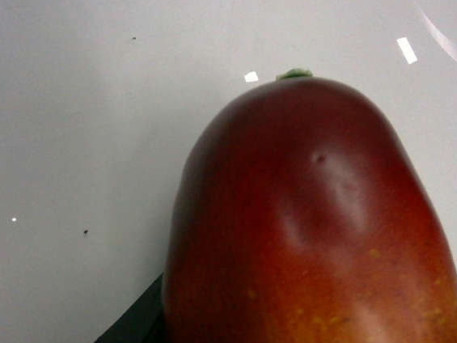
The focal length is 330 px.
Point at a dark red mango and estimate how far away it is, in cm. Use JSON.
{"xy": [310, 256], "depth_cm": 5.9}
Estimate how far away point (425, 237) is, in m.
0.065
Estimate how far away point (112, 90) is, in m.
0.113
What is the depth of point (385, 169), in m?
0.067
